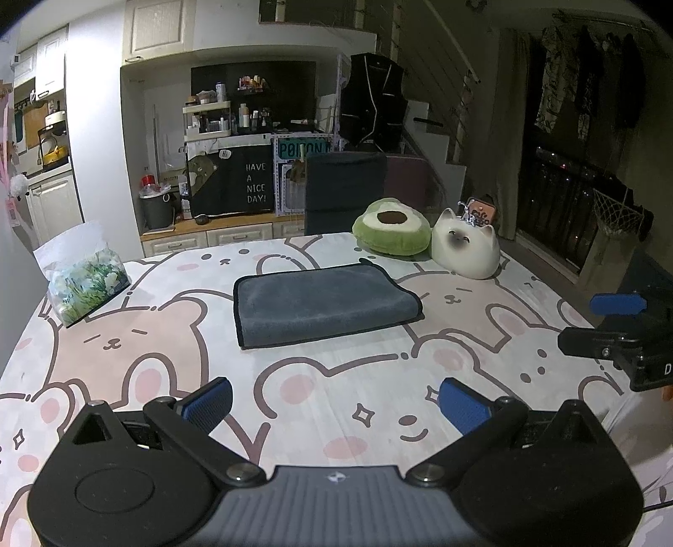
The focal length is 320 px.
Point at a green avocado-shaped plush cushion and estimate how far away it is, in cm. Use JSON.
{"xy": [391, 228], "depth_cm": 65.4}
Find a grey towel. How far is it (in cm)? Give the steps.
Position in the image: (281, 308)
Edge pixels: (234, 315), (404, 289)
Size in the image = sqrt((404 - 234)^2 + (315 - 289)^2) = 172 px
Real size ≈ 29.6 cm
Distance = focal length * real size / size in the image = 320 * 29.6 / 172 = 55.1 cm
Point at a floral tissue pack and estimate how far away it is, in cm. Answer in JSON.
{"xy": [85, 274], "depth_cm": 47.1}
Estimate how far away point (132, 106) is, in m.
1.50
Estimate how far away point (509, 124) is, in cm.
234.9
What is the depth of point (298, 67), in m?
1.89
